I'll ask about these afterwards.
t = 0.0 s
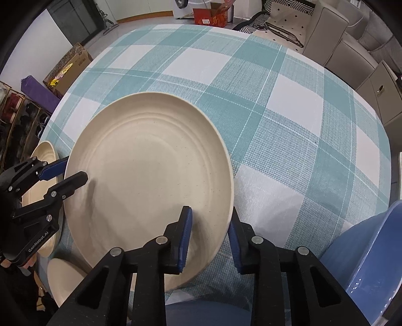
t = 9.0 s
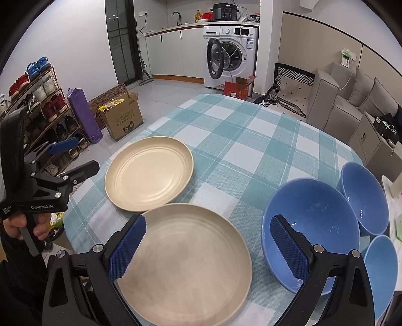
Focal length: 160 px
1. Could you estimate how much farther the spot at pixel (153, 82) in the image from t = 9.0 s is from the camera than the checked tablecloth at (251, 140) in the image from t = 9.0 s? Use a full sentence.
From the camera, the spot at pixel (153, 82) in the image from t = 9.0 s is more distant than the checked tablecloth at (251, 140) in the image from t = 9.0 s by 170.6 centimetres.
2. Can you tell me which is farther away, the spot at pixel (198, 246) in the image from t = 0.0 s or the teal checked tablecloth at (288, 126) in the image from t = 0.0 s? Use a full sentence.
Of the pair the spot at pixel (198, 246) in the image from t = 0.0 s and the teal checked tablecloth at (288, 126) in the image from t = 0.0 s, the one farther out is the teal checked tablecloth at (288, 126) in the image from t = 0.0 s.
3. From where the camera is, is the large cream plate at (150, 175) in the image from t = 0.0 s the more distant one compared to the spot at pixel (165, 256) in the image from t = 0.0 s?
Yes.
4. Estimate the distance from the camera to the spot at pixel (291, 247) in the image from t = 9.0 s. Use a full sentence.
The spot at pixel (291, 247) in the image from t = 9.0 s sits 7.5 centimetres from the camera.
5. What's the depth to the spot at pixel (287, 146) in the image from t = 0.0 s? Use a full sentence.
The camera depth at the spot at pixel (287, 146) in the image from t = 0.0 s is 14.4 centimetres.
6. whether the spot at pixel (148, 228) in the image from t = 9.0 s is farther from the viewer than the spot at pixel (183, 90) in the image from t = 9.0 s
No.
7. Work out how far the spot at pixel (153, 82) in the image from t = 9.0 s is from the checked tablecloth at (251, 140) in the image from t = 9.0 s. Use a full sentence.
Measured point to point, the spot at pixel (153, 82) in the image from t = 9.0 s and the checked tablecloth at (251, 140) in the image from t = 9.0 s are 243.3 centimetres apart.
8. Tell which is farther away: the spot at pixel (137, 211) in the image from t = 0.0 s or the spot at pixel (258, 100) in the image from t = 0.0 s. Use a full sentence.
Seen from the camera, of the spot at pixel (137, 211) in the image from t = 0.0 s and the spot at pixel (258, 100) in the image from t = 0.0 s the further one is the spot at pixel (258, 100) in the image from t = 0.0 s.
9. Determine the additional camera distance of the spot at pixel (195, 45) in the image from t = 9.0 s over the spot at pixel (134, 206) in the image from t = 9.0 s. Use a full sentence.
The difference in camera distance, the spot at pixel (195, 45) in the image from t = 9.0 s minus the spot at pixel (134, 206) in the image from t = 9.0 s, is 115.3 centimetres.
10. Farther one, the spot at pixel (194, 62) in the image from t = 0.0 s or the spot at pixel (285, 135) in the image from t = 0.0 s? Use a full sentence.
Looking at the spot at pixel (194, 62) in the image from t = 0.0 s and the spot at pixel (285, 135) in the image from t = 0.0 s, the one further back is the spot at pixel (194, 62) in the image from t = 0.0 s.
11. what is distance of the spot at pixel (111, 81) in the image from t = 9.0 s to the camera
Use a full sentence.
The distance between the lens and the spot at pixel (111, 81) in the image from t = 9.0 s is 119.8 centimetres.
